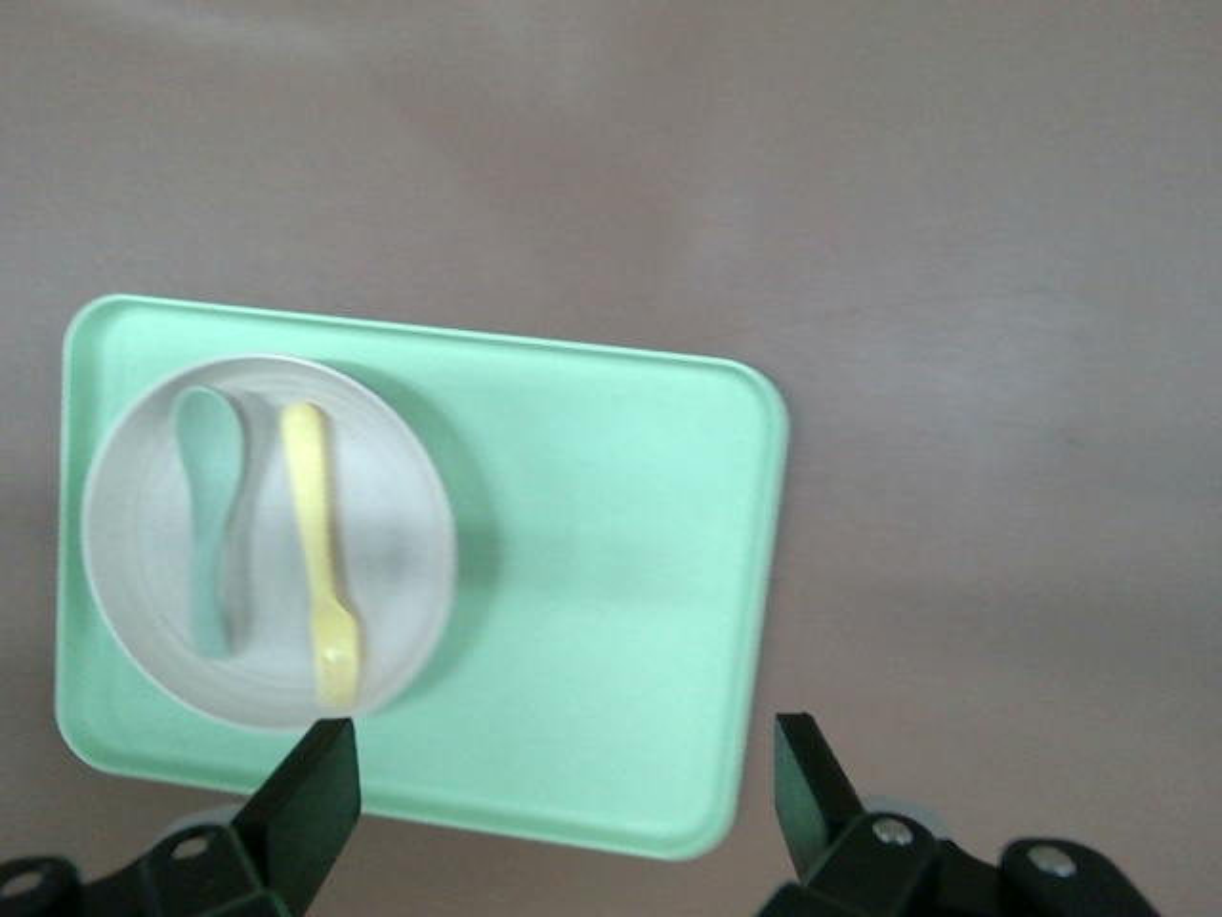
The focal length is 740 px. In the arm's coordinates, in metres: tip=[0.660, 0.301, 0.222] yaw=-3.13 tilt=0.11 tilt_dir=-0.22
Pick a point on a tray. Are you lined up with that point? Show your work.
Tray: pixel (611, 554)
Spot straight below the gripper: (634, 538)
Offset right in the picture ≈ -0.012 m
Offset up in the picture ≈ -0.009 m
Picture right, in the arm's axes = (cos(yaw), sin(yaw)) = (cos(-3.13), sin(-3.13)) = (-1.000, -0.012)
Picture up, in the arm's axes = (-sin(yaw), cos(yaw)) = (0.012, -1.000)
Move = offset right · picture right + offset up · picture up = -0.012 · (-1.000, -0.012) + (-0.009) · (0.012, -1.000) = (0.012, 0.009) m
New position = tip + move = (0.660, 0.301) + (0.012, 0.009) = (0.672, 0.310) m
Distance to move = √(0.012² + 0.009²) = 0.015 m
Lined up (within 0.02 m)? 0.015 < 0.02, so yes
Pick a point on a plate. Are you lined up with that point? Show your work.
Plate: pixel (403, 537)
Spot straight below the gripper: (634, 538)
Offset right in the picture ≈ -0.122 m
Offset up in the picture ≈ 0.000 m
Picture right, in the arm's axes = (cos(yaw), sin(yaw)) = (cos(-3.13), sin(-3.13)) = (-1.000, -0.012)
Picture up, in the arm's axes = (-sin(yaw), cos(yaw)) = (0.012, -1.000)
Move = offset right · picture right + offset up · picture up = -0.122 · (-1.000, -0.012) + 0.000 · (0.012, -1.000) = (0.122, 0.001) m
New position = tip + move = (0.660, 0.301) + (0.122, 0.001) = (0.782, 0.302) m
Distance to move = √(0.122² + 0.001²) = 0.122 m
Lined up (within 0.02 m)? 0.122 ≥ 0.02, so no
